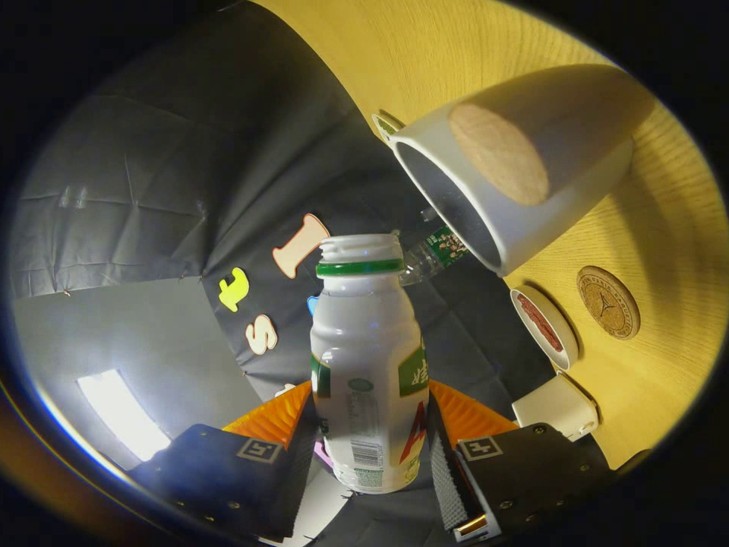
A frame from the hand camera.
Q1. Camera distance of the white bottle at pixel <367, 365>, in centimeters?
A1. 9 cm

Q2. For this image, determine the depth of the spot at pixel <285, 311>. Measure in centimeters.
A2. 99 cm

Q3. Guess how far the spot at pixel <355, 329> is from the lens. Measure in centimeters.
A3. 9 cm

